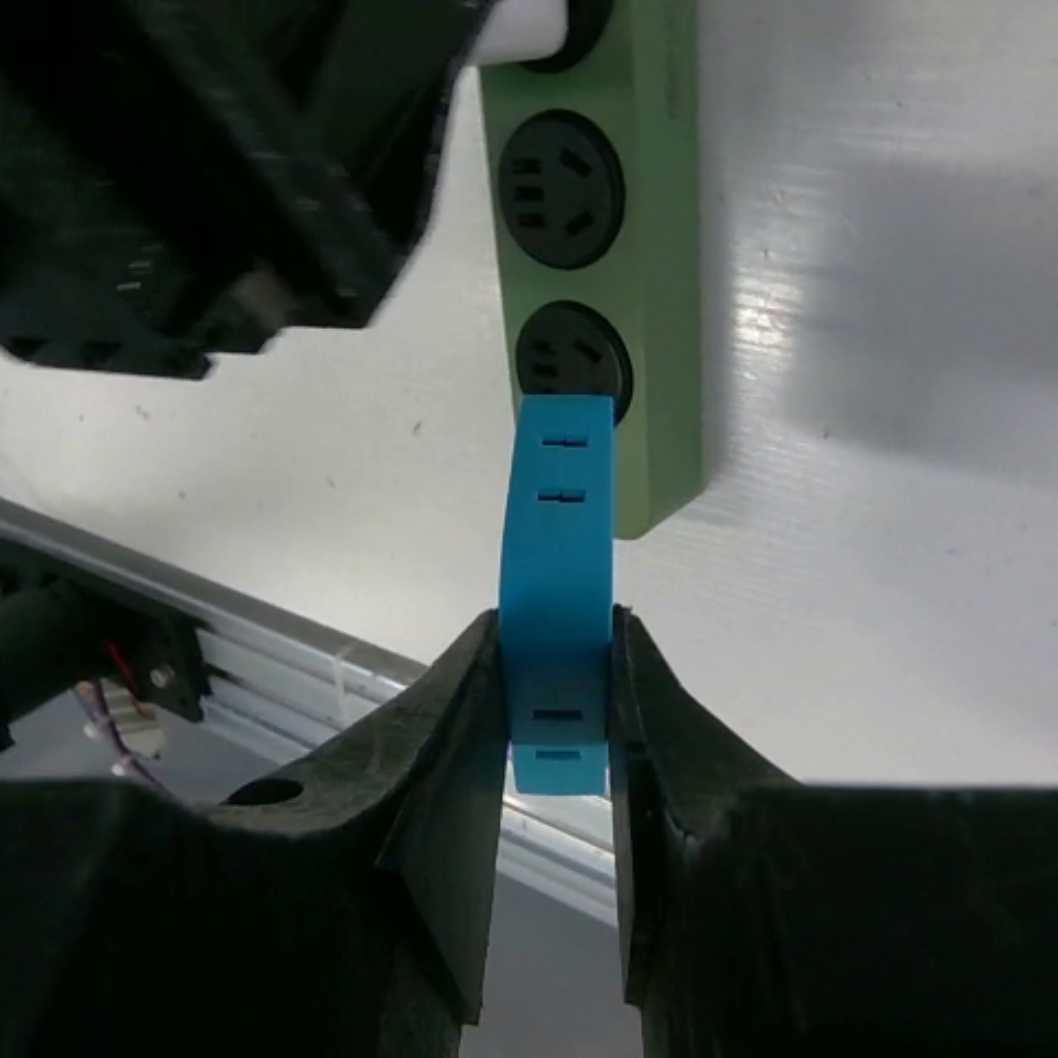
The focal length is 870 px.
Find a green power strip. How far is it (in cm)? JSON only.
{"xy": [633, 87], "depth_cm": 19.3}
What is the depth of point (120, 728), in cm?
53.7
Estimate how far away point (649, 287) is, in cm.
21.5
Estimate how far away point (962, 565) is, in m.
0.231
